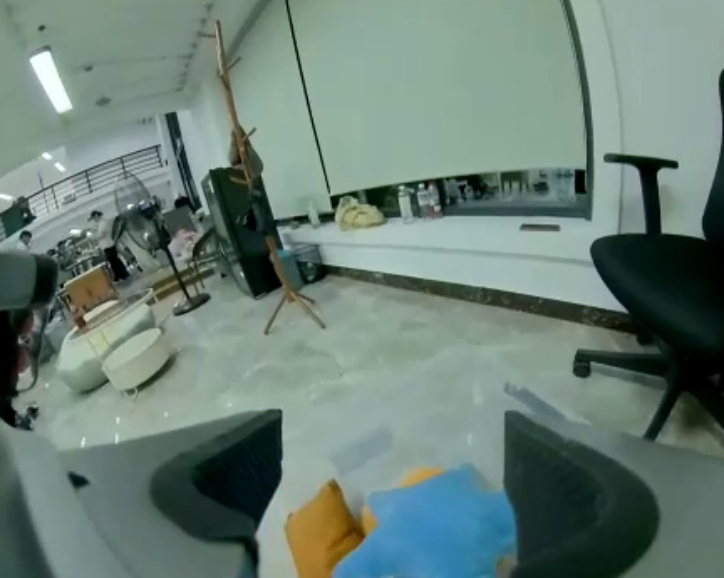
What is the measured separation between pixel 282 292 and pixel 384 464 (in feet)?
5.38

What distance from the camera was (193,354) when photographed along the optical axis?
4.663 ft

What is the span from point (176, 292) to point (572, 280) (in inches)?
157.34

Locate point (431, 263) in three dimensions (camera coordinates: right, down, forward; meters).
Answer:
(0.364, -0.134, 1.295)

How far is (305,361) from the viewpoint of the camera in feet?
3.66

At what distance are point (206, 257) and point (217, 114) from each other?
181.4 centimetres

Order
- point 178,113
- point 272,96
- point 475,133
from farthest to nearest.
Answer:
point 178,113, point 272,96, point 475,133

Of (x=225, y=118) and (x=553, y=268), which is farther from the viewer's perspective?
(x=225, y=118)

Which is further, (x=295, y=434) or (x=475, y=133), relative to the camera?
(x=475, y=133)

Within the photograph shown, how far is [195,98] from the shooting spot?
9.192 ft

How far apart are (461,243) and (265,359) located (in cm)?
110.0

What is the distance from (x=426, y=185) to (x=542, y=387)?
1.15m

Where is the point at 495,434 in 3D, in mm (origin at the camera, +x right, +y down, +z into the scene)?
(358, 402, 577)

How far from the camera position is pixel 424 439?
0.63 m

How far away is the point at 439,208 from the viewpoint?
53.93 inches

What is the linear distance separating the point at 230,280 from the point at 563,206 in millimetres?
3127

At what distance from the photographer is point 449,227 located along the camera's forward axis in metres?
1.22

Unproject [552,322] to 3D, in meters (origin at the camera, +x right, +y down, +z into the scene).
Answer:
(0.802, 0.142, 0.896)

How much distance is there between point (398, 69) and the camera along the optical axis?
42.72 inches

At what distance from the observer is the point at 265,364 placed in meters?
1.16

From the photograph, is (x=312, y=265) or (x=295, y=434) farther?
(x=312, y=265)

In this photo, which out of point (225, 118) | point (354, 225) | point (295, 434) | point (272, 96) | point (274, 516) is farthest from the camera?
point (225, 118)

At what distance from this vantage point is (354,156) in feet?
5.22
